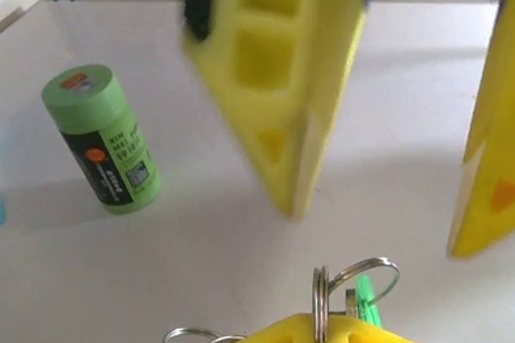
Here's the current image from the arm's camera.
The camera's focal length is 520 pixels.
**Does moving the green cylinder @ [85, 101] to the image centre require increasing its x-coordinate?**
yes

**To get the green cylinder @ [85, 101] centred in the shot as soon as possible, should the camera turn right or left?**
left

